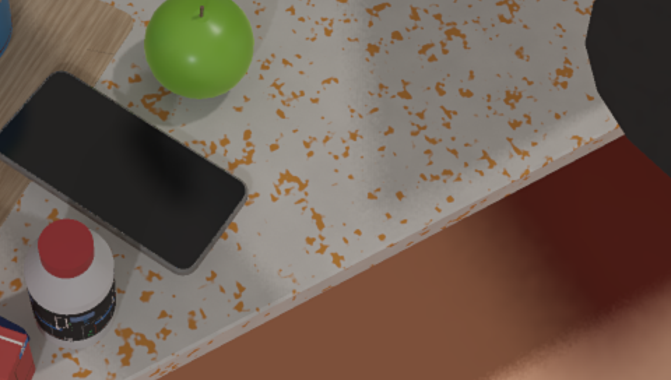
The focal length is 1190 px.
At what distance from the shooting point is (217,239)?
75.7 cm

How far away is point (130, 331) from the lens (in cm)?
72.8

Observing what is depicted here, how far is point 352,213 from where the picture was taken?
0.784 metres

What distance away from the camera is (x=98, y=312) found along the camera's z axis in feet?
2.229

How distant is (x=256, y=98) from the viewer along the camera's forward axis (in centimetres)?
81.2

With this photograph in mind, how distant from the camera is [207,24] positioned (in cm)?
75.3

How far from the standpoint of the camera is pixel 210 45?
0.751 m
